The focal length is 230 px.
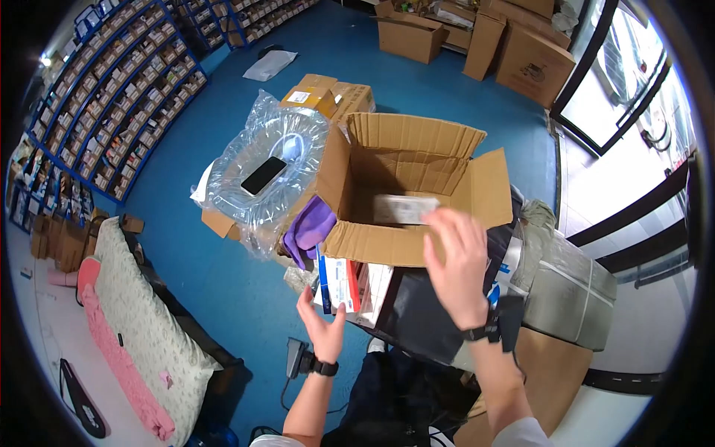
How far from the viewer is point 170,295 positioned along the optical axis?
1.136m

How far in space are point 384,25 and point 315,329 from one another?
2478 millimetres

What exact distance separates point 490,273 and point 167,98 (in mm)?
3149

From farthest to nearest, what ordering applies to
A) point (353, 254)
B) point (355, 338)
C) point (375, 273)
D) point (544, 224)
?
point (355, 338) > point (544, 224) > point (375, 273) > point (353, 254)

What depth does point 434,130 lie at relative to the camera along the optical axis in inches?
15.89

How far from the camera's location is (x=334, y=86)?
3.948ft

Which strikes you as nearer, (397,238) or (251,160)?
(397,238)

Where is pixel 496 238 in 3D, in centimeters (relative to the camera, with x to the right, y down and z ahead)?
(40.8, 7.8, 57.1)

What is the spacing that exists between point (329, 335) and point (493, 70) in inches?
99.71

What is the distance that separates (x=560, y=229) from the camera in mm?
1216

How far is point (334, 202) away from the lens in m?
0.409

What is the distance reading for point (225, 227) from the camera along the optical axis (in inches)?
32.78

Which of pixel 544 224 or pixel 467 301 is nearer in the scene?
pixel 467 301

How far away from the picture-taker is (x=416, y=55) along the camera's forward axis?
1.841 m

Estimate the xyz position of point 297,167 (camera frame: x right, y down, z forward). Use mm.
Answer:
(-150, -115, 579)

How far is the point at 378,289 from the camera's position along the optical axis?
499 mm

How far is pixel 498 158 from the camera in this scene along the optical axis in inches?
14.54

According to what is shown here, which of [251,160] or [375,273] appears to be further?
[251,160]

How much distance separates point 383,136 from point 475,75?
210.3 cm

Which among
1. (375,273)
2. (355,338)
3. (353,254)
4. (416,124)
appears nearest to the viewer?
(353,254)

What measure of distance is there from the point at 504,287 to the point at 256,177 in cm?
80.8

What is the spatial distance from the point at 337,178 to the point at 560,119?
2.572 m

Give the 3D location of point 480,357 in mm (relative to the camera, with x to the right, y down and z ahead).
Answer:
(171, 200, 231)
